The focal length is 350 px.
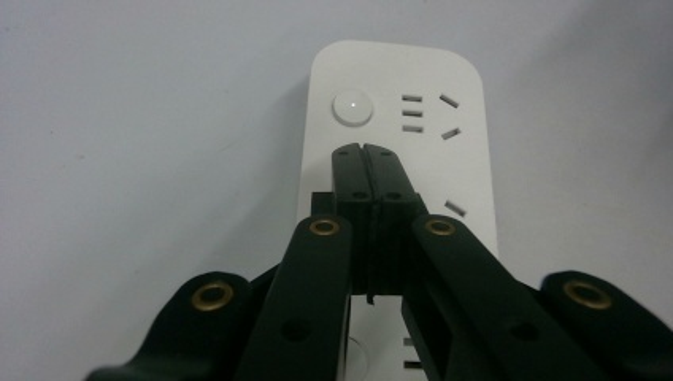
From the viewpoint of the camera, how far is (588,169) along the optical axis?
16.1 cm

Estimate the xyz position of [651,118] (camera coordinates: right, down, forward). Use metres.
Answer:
(0.158, -0.036, 0.172)

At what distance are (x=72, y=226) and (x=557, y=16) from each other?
259mm

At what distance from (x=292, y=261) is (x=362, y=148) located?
64 mm

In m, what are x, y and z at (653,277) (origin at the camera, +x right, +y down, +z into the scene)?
(0.135, 0.037, 0.147)

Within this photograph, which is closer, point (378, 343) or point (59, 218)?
point (378, 343)

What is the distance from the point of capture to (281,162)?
151 millimetres

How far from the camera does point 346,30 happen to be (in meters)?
0.177

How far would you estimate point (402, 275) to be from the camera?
8.2 centimetres

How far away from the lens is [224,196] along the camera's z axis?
0.144 meters

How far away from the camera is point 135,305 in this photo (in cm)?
12.9

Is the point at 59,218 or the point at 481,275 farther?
the point at 59,218

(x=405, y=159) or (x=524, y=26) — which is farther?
(x=524, y=26)

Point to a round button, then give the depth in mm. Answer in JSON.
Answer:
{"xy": [353, 108], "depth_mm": 126}

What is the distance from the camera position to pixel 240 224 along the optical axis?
0.463 feet

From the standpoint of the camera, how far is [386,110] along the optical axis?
0.129m

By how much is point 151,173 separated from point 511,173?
0.159 meters

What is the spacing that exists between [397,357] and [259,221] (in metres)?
0.074
